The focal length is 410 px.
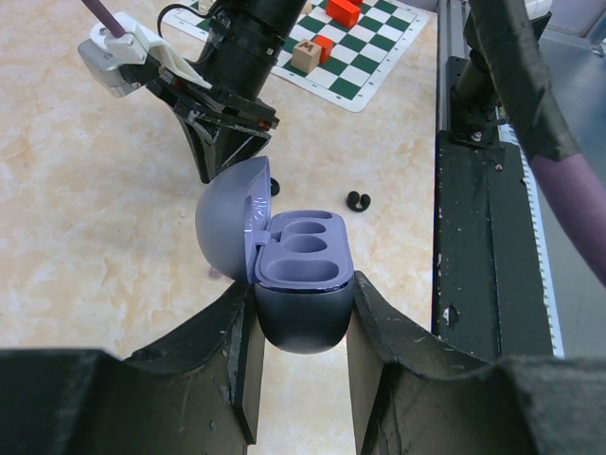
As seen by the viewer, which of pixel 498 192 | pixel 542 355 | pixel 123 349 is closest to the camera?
pixel 123 349

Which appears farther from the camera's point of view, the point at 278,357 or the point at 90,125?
the point at 90,125

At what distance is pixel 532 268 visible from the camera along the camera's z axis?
1.456ft

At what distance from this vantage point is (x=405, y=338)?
8.4 centimetres

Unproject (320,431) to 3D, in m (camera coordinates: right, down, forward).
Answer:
(0.014, 0.164, 0.328)

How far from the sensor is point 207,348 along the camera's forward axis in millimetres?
78

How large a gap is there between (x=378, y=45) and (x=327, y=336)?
0.636 m

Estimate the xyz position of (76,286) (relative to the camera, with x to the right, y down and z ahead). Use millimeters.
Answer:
(-200, 52, 360)

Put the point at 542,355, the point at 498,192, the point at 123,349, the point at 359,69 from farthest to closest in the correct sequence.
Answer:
1. the point at 359,69
2. the point at 498,192
3. the point at 542,355
4. the point at 123,349

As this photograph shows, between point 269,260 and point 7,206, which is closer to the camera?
point 269,260

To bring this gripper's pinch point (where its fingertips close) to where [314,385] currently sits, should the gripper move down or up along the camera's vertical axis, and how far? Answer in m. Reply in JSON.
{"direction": "down", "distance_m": 0.115}

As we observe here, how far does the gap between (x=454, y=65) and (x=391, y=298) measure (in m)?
0.429

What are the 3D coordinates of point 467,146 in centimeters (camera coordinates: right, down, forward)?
(21.9, -10.8, 54.3)

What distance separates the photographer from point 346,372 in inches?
14.06

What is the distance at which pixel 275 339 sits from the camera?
0.354 feet

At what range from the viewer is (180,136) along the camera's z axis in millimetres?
476

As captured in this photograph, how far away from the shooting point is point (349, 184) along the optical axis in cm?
47.9

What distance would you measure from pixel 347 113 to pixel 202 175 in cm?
23.8

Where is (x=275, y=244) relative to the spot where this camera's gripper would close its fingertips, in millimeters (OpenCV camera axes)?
(-9, -14, -27)

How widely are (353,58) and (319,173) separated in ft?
0.803

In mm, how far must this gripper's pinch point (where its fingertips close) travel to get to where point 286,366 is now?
226

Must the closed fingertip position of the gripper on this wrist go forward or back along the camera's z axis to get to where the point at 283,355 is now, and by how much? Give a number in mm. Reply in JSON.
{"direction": "forward", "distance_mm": 207}

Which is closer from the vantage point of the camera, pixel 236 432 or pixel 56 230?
pixel 236 432

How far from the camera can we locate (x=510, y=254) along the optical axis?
45.1cm

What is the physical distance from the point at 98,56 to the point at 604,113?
0.724 metres

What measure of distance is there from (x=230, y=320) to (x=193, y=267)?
307 millimetres

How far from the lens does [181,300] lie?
368 mm
